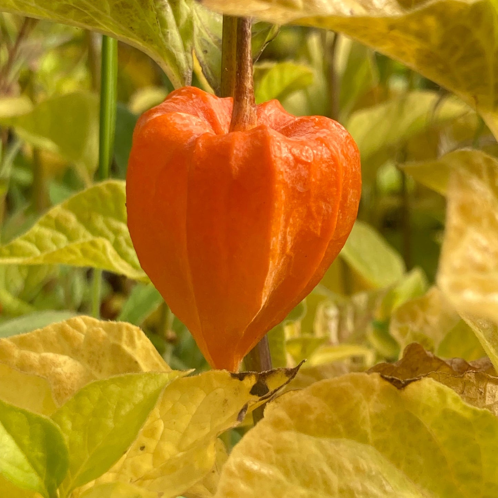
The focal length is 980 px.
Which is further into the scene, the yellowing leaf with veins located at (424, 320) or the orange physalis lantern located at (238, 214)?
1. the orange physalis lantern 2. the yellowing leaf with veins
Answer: 2
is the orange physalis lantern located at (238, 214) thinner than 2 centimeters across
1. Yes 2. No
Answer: 2
